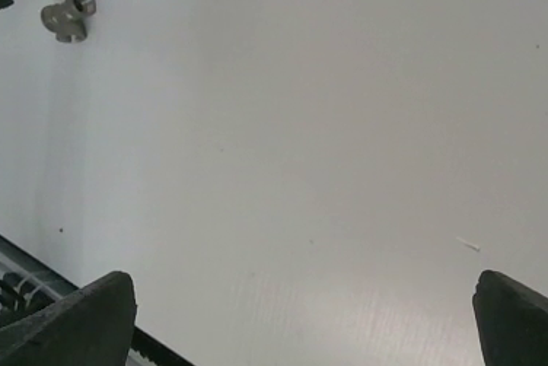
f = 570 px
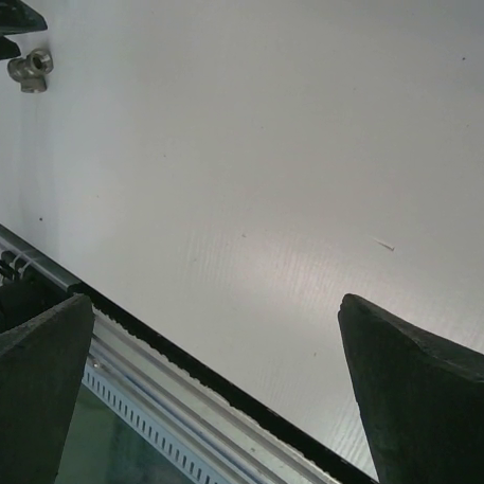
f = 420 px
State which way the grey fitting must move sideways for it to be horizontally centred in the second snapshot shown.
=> Right.
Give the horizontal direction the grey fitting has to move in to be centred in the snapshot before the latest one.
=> Right.
